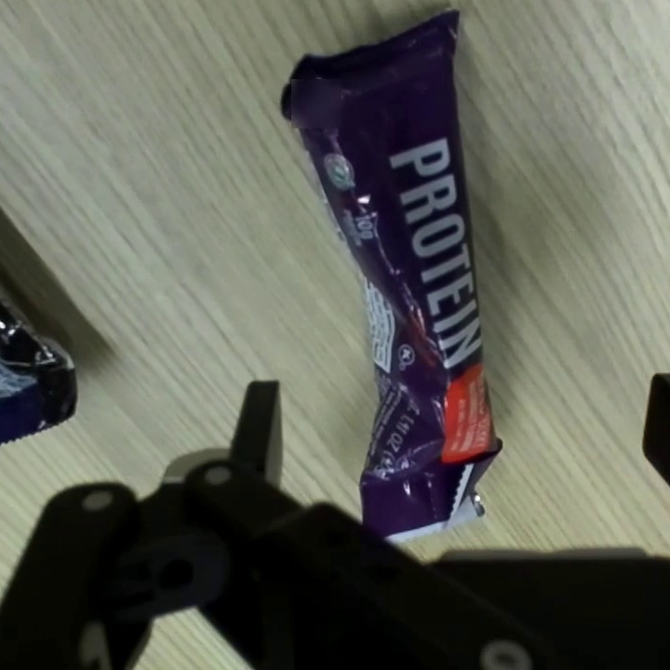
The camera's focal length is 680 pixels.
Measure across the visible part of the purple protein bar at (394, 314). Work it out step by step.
Actual span ~ 13.4 cm
Edges: (368, 45), (416, 537)
Span in the image = sqrt((416 - 368)**2 + (537 - 45)**2) = 494 px
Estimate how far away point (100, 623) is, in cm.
8.8
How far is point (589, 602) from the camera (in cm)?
8.5
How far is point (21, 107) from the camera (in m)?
0.189
